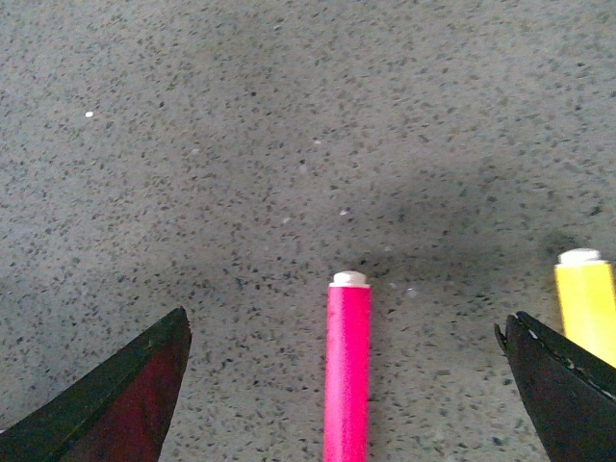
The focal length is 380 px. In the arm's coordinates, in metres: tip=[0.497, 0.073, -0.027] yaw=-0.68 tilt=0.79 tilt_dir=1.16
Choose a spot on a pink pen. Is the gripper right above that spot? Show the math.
Pink pen: at (347, 361)
Going straight down, the gripper lands at: (357, 323)
Gap right in the image ~ -0.004 m
Gap up in the image ~ -0.013 m
Image right, in the arm's axes = (cos(yaw), sin(yaw)) = (cos(-0.68), sin(-0.68)) = (0.778, -0.629)
Image up, in the arm's axes = (-sin(yaw), cos(yaw)) = (0.629, 0.778)
Move = gap right * image right + gap up * image up = -0.004 * (0.778, -0.629) + (-0.013) * (0.629, 0.778) = (-0.011, -0.008) m
New position = tip + move = (0.497, 0.073) + (-0.011, -0.008) = (0.486, 0.065) m
Distance to move = sqrt((-0.011)**2 + (-0.008)**2) = 0.014 m
Lined up (within 0.02 m)? 0.014 < 0.02, so yes
